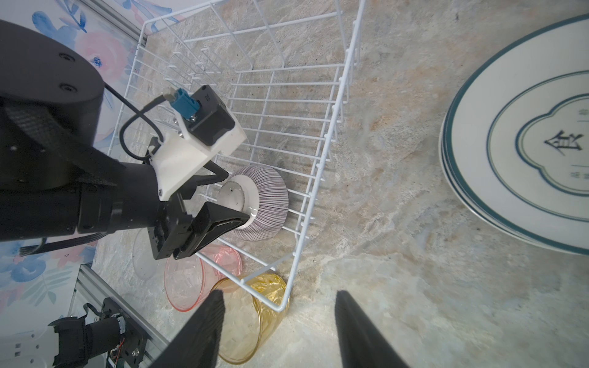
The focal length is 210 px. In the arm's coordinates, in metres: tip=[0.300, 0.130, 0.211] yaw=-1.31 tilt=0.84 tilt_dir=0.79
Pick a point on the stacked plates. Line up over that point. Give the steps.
Stacked plates: at (478, 96)
Spot straight below the gripper: (352, 259)
Gap right in the image ≈ 0.136 m
Gap up in the image ≈ 0.148 m
Image right, in the arm's axes = (cos(yaw), sin(yaw)) = (cos(-1.31), sin(-1.31)) = (0.258, -0.966)
Image up, in the arm's axes = (-sin(yaw), cos(yaw)) = (0.966, 0.258)
Move = gap right · image right + gap up · image up = 0.136 · (0.258, -0.966) + 0.148 · (0.966, 0.258) = (0.178, -0.093) m
Target = tip + move = (0.300, 0.130) + (0.178, -0.093) = (0.478, 0.037) m
Distance to move = √(0.178² + (-0.093)²) = 0.201 m
Already lined up (within 0.02 m)? 0.201 ≥ 0.02, so no
